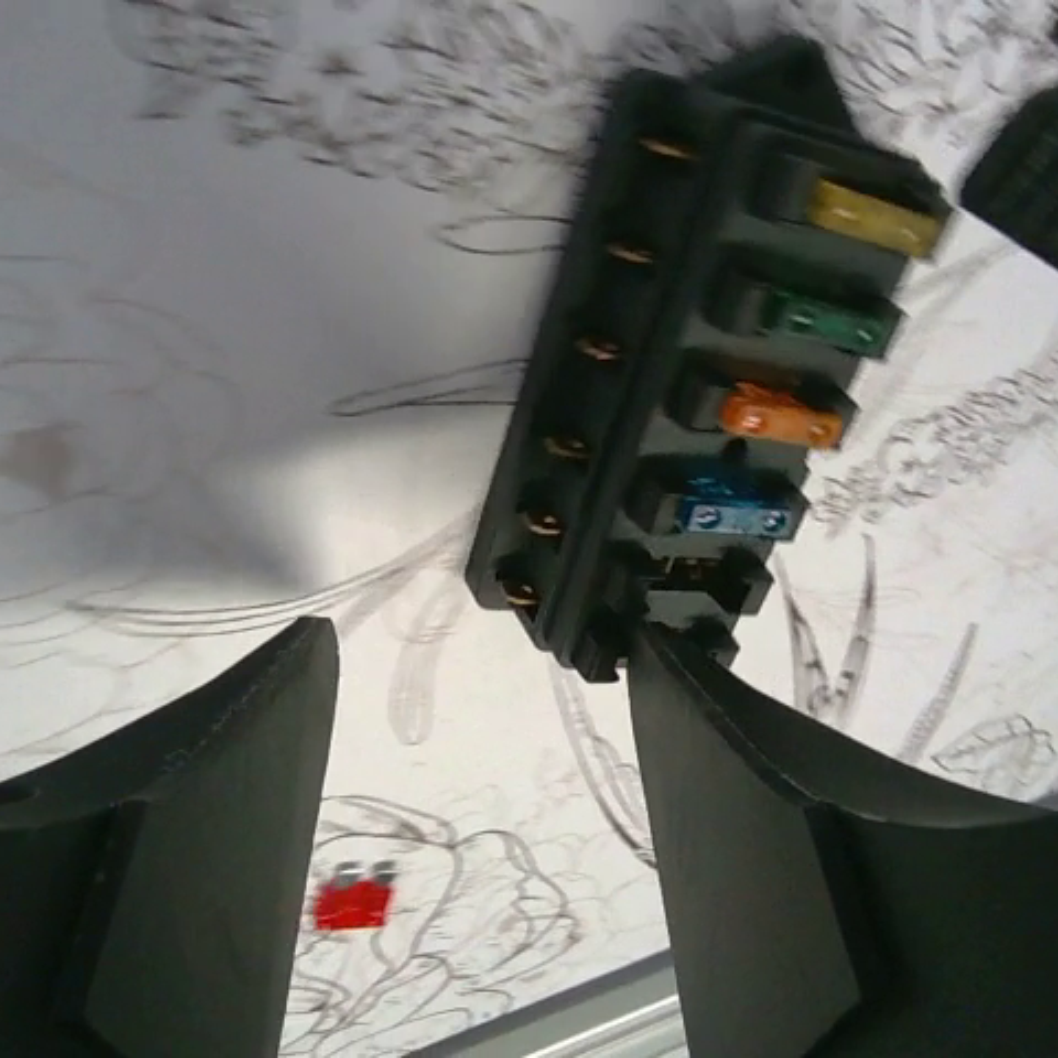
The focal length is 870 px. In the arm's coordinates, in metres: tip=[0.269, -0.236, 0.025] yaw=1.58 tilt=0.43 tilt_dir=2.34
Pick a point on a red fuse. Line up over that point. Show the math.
Red fuse: pixel (353, 898)
Spot straight below the gripper: (424, 570)
Error right in the picture ≈ -0.022 m
Error up in the picture ≈ -0.096 m
Picture right, in the arm's axes = (cos(yaw), sin(yaw)) = (cos(1.58), sin(1.58)) = (-0.009, 1.000)
Picture up, in the arm's axes = (-sin(yaw), cos(yaw)) = (-1.000, -0.009)
Move = error right × picture right + error up × picture up = -0.022 × (-0.009, 1.000) + (-0.096) × (-1.000, -0.009) = (0.096, -0.021) m
Target = tip + move = (0.269, -0.236) + (0.096, -0.021) = (0.365, -0.257) m
Distance to move = √(0.096² + (-0.021)²) = 0.098 m
Lined up before moving (within 0.02 m)? 0.098 ≥ 0.02, so no
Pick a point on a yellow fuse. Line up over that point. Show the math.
Yellow fuse: pixel (845, 210)
Spot straight below the gripper: (424, 570)
Error right in the picture ≈ 0.055 m
Error up in the picture ≈ 0.070 m
Picture right, in the arm's axes = (cos(yaw), sin(yaw)) = (cos(1.58), sin(1.58)) = (-0.009, 1.000)
Picture up, in the arm's axes = (-sin(yaw), cos(yaw)) = (-1.000, -0.009)
Move = error right × picture right + error up × picture up = 0.055 × (-0.009, 1.000) + 0.070 × (-1.000, -0.009) = (-0.070, 0.054) m
Target = tip + move = (0.269, -0.236) + (-0.070, 0.054) = (0.199, -0.182) m
Distance to move = √((-0.070)² + 0.054²) = 0.088 m
Lined up before moving (within 0.02 m)? 0.088 ≥ 0.02, so no
